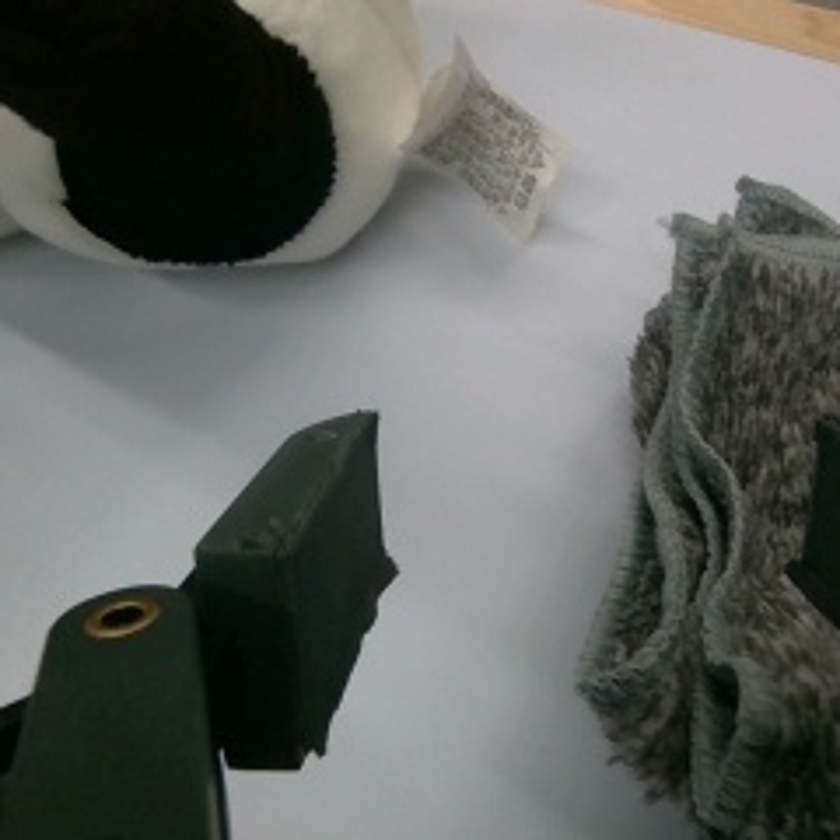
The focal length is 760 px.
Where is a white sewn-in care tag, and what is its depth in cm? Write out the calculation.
Pixel: (491, 148)
Endpoints: (432, 94), (548, 184)
Apparent span = √((548 - 432)² + (184 - 94)²) = 147 px
Physical span ≈ 4.6 cm
Distance = focal length · physical span / apparent span = 760 · 4.6 / 147 = 23.8 cm
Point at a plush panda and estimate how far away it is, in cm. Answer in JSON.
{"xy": [110, 120], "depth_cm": 16.6}
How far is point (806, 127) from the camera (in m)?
0.271
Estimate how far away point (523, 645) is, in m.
0.175
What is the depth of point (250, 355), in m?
0.230
